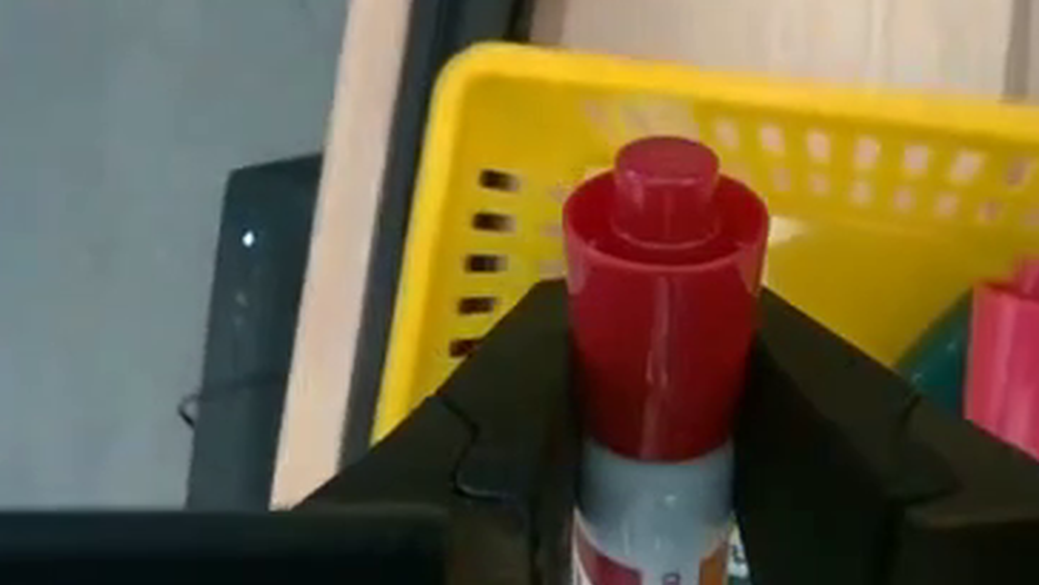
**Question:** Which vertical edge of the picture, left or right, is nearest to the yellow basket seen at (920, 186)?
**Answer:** right

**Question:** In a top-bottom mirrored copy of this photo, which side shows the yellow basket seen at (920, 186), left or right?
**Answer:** right

